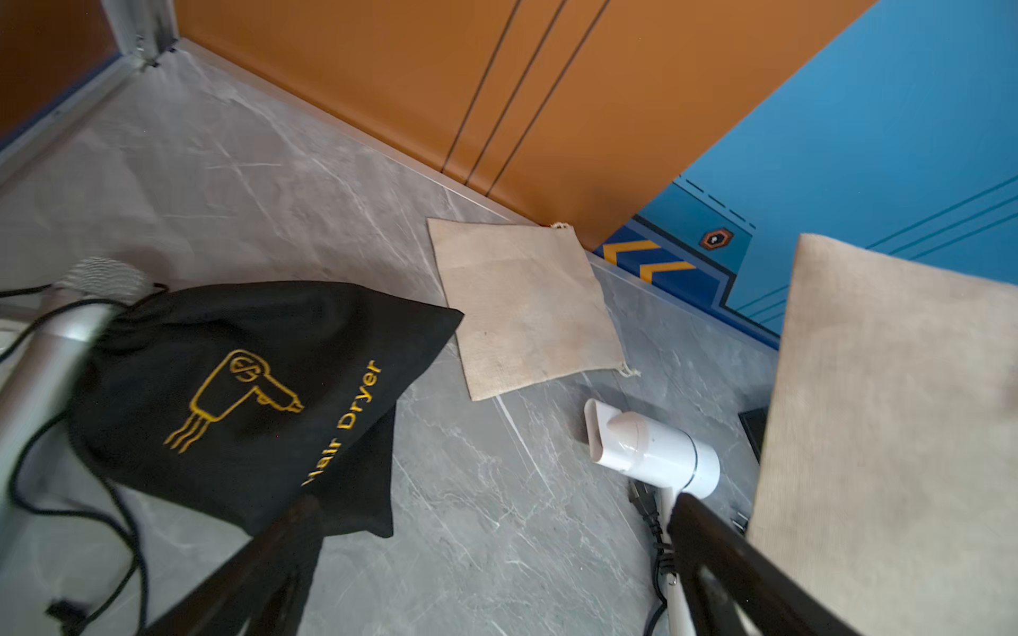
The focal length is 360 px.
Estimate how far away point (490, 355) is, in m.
0.397
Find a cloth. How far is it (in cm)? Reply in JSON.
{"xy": [535, 332], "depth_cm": 44.2}
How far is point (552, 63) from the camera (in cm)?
38.5
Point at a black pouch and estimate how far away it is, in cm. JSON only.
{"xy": [238, 389], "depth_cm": 22.9}
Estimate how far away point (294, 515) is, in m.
0.085
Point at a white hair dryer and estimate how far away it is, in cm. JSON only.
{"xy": [644, 449], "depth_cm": 37.4}
